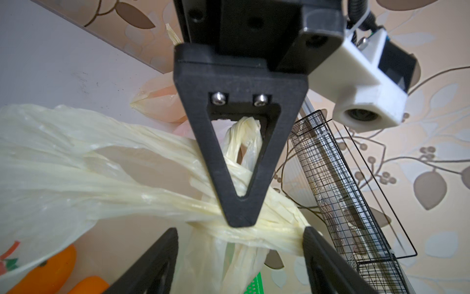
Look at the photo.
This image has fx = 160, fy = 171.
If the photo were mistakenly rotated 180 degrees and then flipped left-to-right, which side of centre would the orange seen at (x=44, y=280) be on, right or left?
Left
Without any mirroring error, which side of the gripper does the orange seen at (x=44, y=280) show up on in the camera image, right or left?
Left
